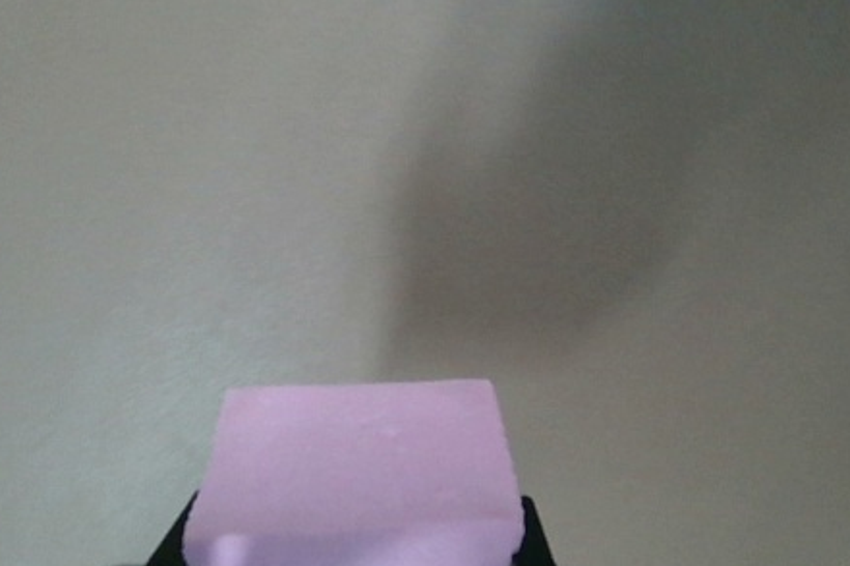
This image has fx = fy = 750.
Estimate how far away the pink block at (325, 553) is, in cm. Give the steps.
Real size ≈ 5.6 cm
Endpoints: (186, 553), (512, 553)
Apparent size = 512 - 186 = 326 px
Distance from the camera = focal length · real size / apparent size = 750 · 5.6 / 326 = 12.9 cm
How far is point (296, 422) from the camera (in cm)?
16.2
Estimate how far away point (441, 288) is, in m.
0.28
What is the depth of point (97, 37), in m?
0.26
